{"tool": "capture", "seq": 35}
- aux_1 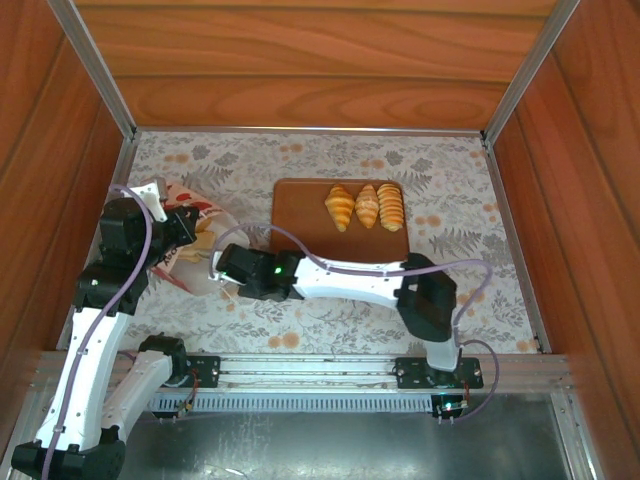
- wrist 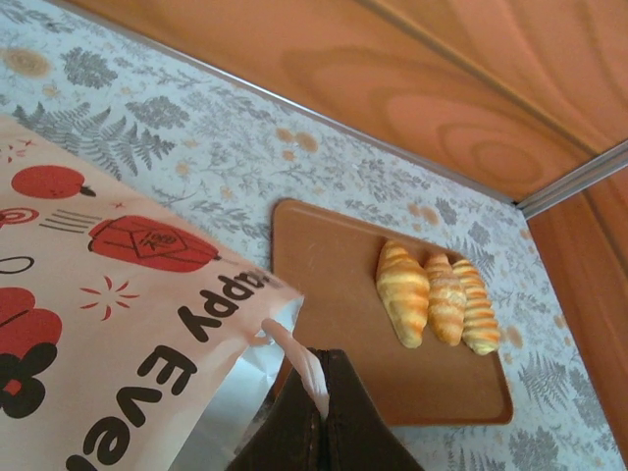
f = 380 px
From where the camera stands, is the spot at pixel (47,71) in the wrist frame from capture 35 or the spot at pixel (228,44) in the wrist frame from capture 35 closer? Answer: The spot at pixel (47,71) in the wrist frame from capture 35.
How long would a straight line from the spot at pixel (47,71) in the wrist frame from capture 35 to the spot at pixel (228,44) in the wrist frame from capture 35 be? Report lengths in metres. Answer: 0.247 m.
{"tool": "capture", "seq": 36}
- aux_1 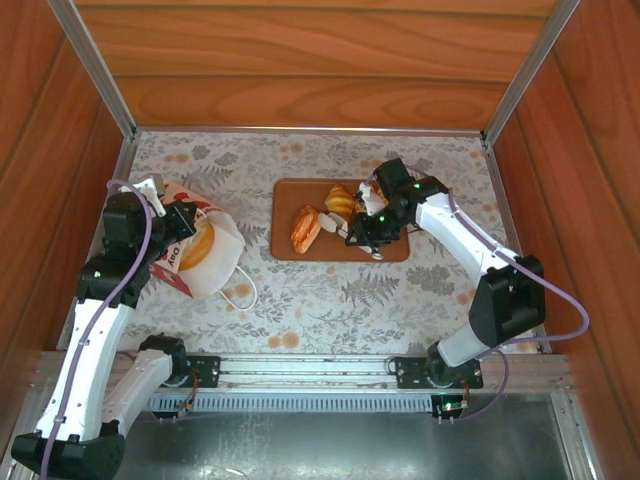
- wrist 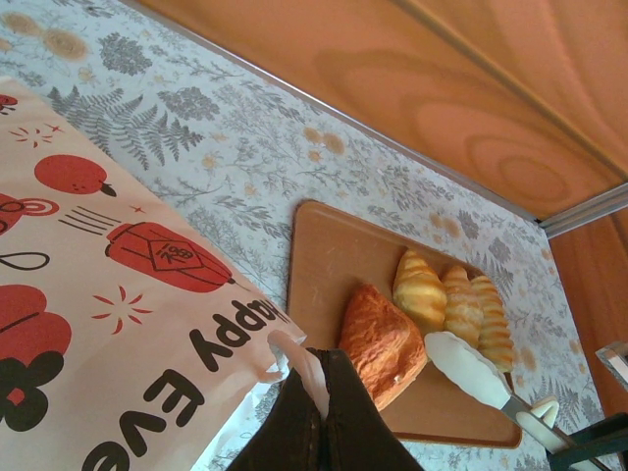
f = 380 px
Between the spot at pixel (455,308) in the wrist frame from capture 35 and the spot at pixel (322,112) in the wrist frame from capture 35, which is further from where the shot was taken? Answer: The spot at pixel (322,112) in the wrist frame from capture 35.
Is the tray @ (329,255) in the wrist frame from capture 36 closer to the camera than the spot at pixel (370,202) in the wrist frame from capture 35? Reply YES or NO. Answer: YES.
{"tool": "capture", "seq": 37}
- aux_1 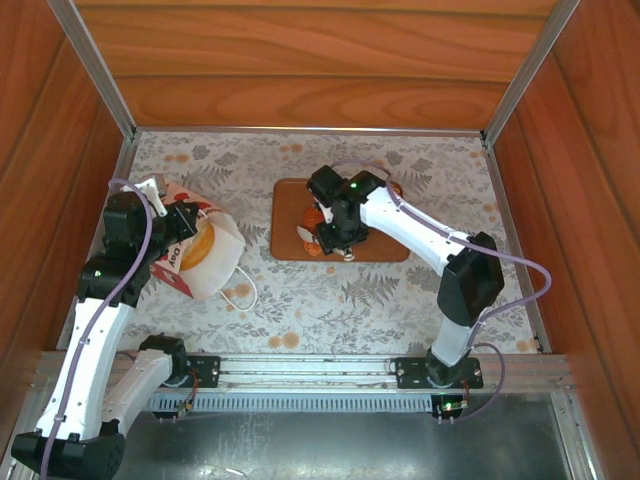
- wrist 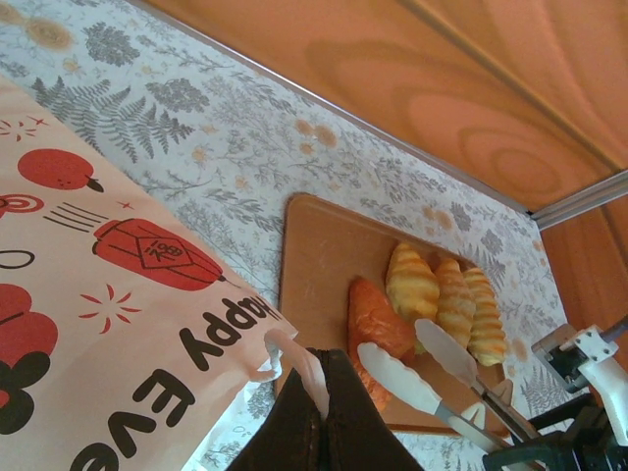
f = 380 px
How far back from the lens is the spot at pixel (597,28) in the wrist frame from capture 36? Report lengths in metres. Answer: 0.539 m.
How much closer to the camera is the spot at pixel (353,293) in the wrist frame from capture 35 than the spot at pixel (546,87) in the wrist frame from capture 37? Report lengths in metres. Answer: 0.145 m.
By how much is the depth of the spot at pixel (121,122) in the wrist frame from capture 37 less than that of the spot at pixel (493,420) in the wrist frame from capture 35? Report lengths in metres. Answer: 0.115 m.
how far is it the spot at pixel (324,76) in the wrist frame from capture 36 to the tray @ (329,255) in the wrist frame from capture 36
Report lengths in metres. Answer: 0.310 m.
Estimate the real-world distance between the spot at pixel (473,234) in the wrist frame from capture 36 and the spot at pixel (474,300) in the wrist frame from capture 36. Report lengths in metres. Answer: 0.206 m.
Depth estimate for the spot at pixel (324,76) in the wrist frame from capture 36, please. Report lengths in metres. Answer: 0.613 m.
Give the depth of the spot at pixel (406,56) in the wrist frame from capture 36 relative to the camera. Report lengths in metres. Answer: 0.586 m.
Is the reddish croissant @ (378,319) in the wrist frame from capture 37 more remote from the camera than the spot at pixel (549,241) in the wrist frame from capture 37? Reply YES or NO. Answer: NO.
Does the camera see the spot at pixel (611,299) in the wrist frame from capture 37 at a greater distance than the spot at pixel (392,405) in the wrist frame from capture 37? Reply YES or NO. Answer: YES.
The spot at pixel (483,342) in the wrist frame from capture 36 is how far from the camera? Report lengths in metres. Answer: 0.541 m.
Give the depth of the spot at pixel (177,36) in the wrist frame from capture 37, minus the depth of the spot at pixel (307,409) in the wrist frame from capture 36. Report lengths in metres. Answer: 0.434 m.
